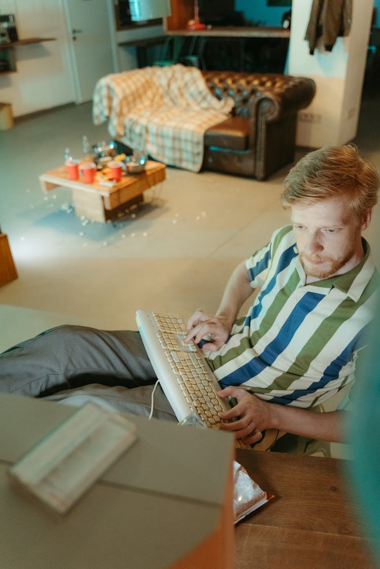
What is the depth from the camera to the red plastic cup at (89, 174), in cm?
334.8
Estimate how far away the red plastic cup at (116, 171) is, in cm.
336.7
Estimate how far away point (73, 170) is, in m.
3.404
